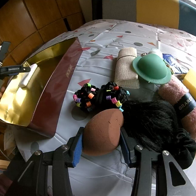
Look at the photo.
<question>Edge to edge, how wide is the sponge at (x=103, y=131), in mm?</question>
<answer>The breadth of the sponge at (x=103, y=131) is about 40 millimetres.</answer>
